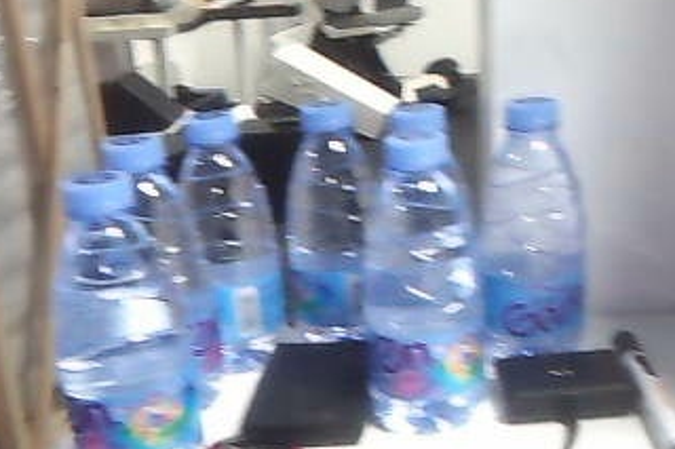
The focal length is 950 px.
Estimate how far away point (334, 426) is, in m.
0.54
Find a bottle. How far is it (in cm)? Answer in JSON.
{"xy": [425, 308], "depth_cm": 50.9}
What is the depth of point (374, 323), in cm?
52.4
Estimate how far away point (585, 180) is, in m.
0.62
